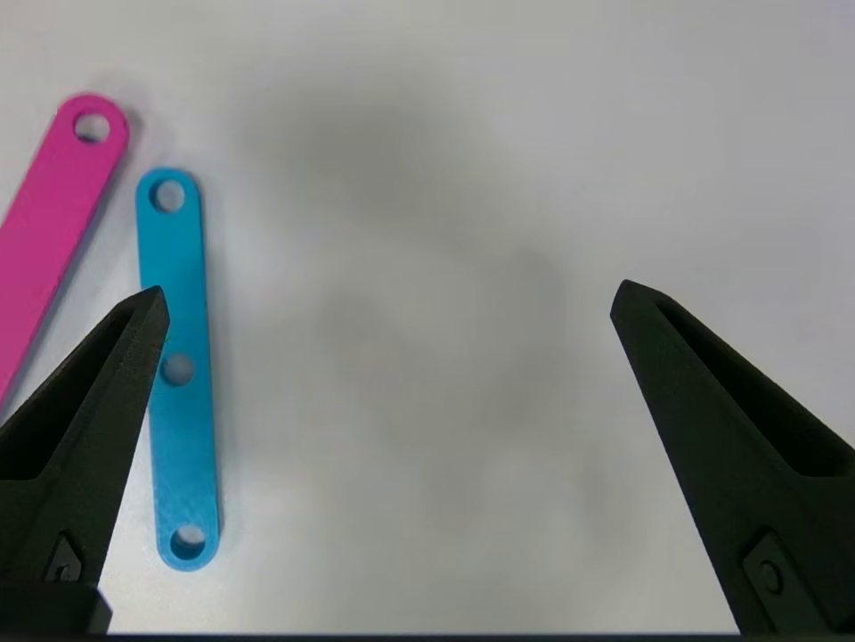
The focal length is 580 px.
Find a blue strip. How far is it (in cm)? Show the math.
Location: (169, 233)
Edge pixels: (166, 169), (189, 569)
Apparent span = sqrt((189 - 166)^2 + (569 - 169)^2) = 401 px
Actual span ≈ 11.5 cm
Depth = focal length * actual span / apparent span = 580 * 11.5 / 401 = 16.6 cm
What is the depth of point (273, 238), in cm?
18.0
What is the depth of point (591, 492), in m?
0.197
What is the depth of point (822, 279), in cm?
21.5
